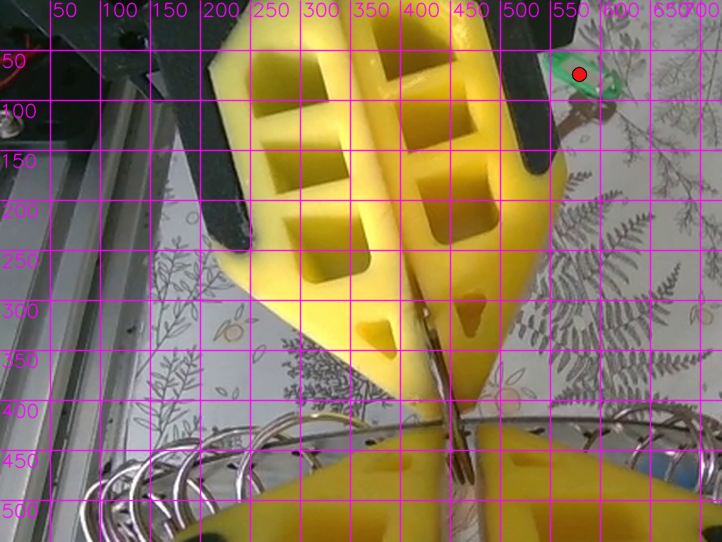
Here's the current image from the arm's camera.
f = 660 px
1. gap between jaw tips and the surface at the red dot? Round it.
roughly 31 cm
